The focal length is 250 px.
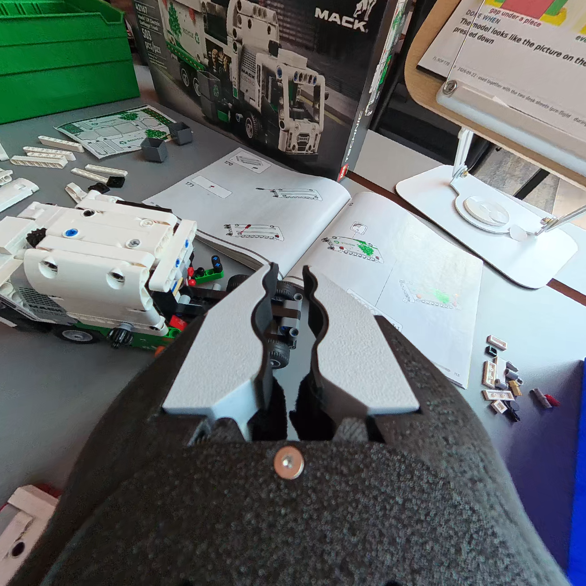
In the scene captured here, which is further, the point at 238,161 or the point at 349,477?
the point at 238,161

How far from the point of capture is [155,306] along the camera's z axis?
14.4 centimetres

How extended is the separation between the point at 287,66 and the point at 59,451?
40.6 cm

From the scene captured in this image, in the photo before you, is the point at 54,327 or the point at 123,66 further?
the point at 123,66

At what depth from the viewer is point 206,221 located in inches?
10.88

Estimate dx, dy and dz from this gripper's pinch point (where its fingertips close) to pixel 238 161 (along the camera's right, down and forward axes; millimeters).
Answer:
(-78, -173, 200)

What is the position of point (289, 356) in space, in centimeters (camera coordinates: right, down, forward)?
(-0.2, 4.9, 18.8)

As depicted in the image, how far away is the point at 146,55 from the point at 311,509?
56.8cm

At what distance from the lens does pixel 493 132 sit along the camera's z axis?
0.778ft

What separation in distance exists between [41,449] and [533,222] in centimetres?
58.5

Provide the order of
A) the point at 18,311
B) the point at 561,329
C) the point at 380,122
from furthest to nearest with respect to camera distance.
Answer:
1. the point at 380,122
2. the point at 561,329
3. the point at 18,311

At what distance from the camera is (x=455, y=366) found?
221mm

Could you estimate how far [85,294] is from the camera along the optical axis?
126 millimetres

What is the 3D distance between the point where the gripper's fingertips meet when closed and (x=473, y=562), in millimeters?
131

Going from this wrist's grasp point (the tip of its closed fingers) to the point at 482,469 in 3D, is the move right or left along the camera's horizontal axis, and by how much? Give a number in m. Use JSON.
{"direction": "right", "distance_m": 0.041}

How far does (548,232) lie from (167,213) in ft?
1.581

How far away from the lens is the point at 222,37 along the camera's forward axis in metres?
0.299

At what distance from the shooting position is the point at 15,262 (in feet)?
0.466

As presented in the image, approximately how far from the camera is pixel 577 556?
0.153 m

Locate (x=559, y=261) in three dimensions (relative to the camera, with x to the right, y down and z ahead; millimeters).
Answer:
(344, -41, 318)

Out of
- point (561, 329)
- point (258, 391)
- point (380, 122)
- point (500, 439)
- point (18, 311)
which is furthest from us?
point (380, 122)

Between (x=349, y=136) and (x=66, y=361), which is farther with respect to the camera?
(x=349, y=136)

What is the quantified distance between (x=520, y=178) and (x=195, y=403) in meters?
2.960

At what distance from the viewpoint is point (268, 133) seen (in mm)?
351

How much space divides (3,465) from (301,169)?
0.402 metres

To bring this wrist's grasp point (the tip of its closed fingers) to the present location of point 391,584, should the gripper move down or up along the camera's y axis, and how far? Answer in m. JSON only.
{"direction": "down", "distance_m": 0.060}

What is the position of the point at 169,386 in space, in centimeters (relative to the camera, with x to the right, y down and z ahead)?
(-3.4, 2.6, 6.9)
